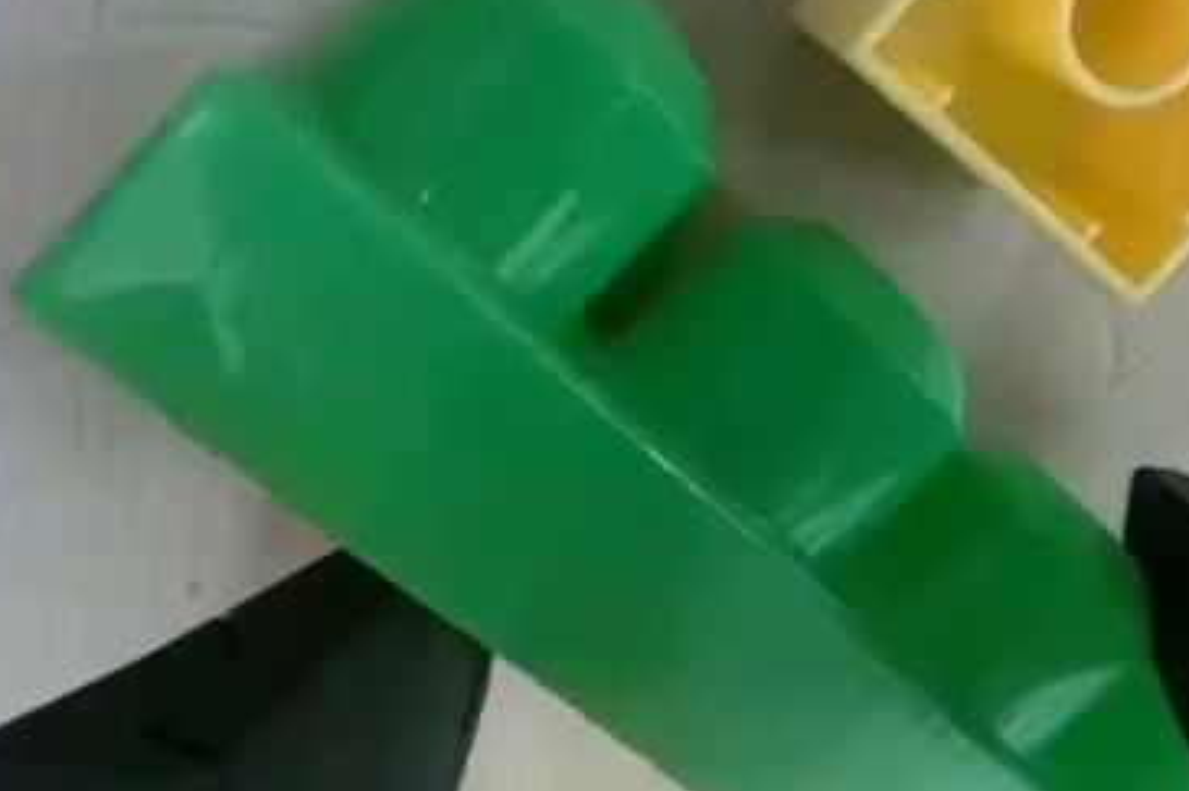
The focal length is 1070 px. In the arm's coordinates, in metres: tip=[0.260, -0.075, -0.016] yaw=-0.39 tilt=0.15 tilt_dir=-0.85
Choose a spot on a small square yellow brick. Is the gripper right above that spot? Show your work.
Small square yellow brick: at (1125, 14)
Going straight down, the gripper lands at: (837, 535)
Offset right in the picture ≈ 0.014 m
Offset up in the picture ≈ 0.052 m
Picture right, in the arm's axes = (cos(yaw), sin(yaw)) = (cos(-0.39), sin(-0.39)) = (0.925, -0.380)
Picture up, in the arm's axes = (-sin(yaw), cos(yaw)) = (0.380, 0.925)
Move = offset right · picture right + offset up · picture up = 0.014 · (0.925, -0.380) + 0.052 · (0.380, 0.925) = (0.033, 0.043) m
Target = tip + move = (0.260, -0.075) + (0.033, 0.043) = (0.293, -0.032) m
Distance to move = √(0.033² + 0.043²) = 0.054 m
Lined up (within 0.02 m)? 0.054 ≥ 0.02, so no
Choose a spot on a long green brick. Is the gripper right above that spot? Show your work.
Long green brick: at (681, 557)
Going straight down, the gripper lands at: (837, 535)
Offset right in the picture ≈ -0.018 m
Offset up in the picture ≈ 0.020 m, ignoring height (the point only appears below the landing spot because of the viewpoint)
Picture right, in the arm's axes = (cos(yaw), sin(yaw)) = (cos(-0.39), sin(-0.39)) = (0.925, -0.380)
Picture up, in the arm's axes = (-sin(yaw), cos(yaw)) = (0.380, 0.925)
Move = offset right · picture right + offset up · picture up = -0.018 · (0.925, -0.380) + 0.020 · (0.380, 0.925) = (-0.009, 0.025) m
Target = tip + move = (0.260, -0.075) + (-0.009, 0.025) = (0.251, -0.050) m
Distance to move = √((-0.009)² + 0.025²) = 0.027 m
Lined up (within 0.02 m)? 0.027 ≥ 0.02, so no
